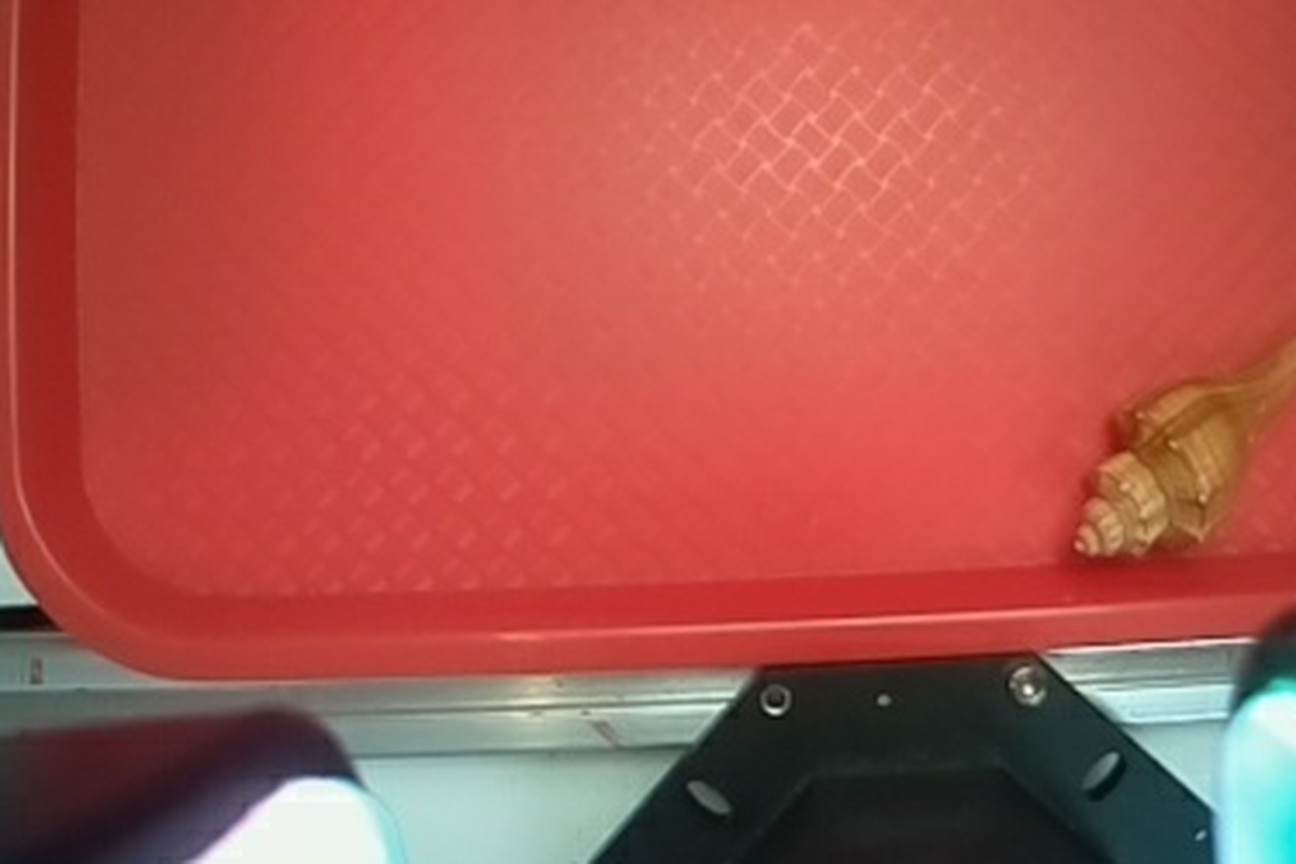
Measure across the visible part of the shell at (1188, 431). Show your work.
Actual size ≈ 2.8 cm
Edge pixels: (1138, 401), (1245, 466)
Size in pixels = √((1245 - 1138)² + (466 - 401)²) = 125 px
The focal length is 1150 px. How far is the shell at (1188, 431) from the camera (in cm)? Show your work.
Distance from the camera = focal length × actual size / size in pixels = 1150 × 2.8 / 125 = 25.8 cm
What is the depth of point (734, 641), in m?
0.261
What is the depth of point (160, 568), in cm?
27.6
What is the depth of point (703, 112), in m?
0.288
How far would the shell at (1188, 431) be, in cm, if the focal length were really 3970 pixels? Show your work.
Distance from the camera = focal length × actual size / size in pixels = 3970 × 2.8 / 125 = 88.9 cm
